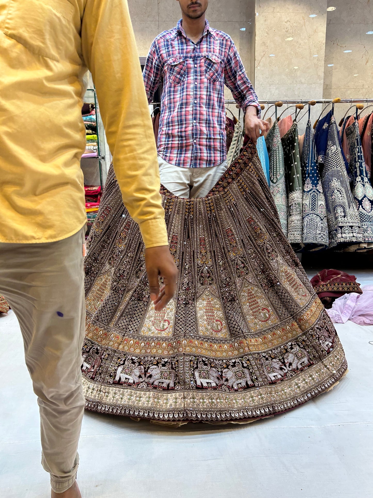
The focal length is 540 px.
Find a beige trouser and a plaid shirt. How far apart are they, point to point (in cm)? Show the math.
Beige trouser: at (190, 178), depth ≈ 265.8 cm
Plaid shirt: at (195, 94), depth ≈ 267.2 cm
Difference in the image plane ≈ 42.3 cm
Depth difference = 267.2 − 265.8 = 1.4 cm
Distance = √(difference in the image plane² + depth difference²) = √(42.3² + 1.4²) = 42.3 cm
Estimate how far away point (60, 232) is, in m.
1.410
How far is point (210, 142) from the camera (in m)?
2.658
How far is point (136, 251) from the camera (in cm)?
243.6
